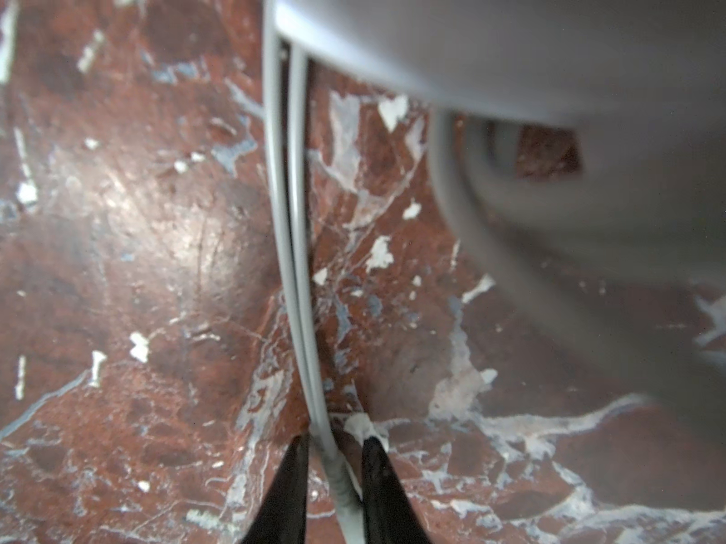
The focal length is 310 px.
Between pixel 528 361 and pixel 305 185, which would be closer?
pixel 305 185

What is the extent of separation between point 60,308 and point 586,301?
0.451ft

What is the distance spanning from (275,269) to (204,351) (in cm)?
3.1

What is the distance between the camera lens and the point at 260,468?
100 millimetres

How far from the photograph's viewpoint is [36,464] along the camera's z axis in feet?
0.288

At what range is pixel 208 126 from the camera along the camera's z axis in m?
0.059

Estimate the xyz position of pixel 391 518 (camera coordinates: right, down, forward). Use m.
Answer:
(0.006, 0.047, 0.063)

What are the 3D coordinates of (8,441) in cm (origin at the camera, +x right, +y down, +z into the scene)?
(-10.9, 4.9, 8.3)

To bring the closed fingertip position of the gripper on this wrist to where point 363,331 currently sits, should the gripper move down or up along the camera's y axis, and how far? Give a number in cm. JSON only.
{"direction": "up", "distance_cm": 3.6}

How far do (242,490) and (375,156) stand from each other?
112 millimetres

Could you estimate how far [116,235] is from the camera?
65mm

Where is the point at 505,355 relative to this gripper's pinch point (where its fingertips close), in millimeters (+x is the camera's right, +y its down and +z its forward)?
(52, -28, 0)

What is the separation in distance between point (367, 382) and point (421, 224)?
4.6cm

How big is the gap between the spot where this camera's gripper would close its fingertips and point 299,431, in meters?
0.010

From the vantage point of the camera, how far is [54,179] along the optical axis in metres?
0.059

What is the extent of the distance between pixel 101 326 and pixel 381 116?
84 mm

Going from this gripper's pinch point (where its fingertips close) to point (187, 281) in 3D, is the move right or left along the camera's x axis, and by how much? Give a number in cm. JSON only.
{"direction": "left", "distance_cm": 3.2}

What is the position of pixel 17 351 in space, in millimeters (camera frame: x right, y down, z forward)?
(-92, 20, 72)

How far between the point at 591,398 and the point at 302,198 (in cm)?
10.8

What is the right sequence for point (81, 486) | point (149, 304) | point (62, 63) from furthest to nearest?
point (81, 486) > point (149, 304) > point (62, 63)

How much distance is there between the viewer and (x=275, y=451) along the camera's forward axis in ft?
0.321

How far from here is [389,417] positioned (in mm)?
98

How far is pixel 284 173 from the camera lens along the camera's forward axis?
0.065 metres

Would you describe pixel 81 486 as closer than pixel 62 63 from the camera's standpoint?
No

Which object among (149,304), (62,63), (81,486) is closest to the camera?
(62,63)

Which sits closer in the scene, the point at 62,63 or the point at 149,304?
the point at 62,63

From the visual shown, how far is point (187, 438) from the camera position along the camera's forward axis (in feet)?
0.299
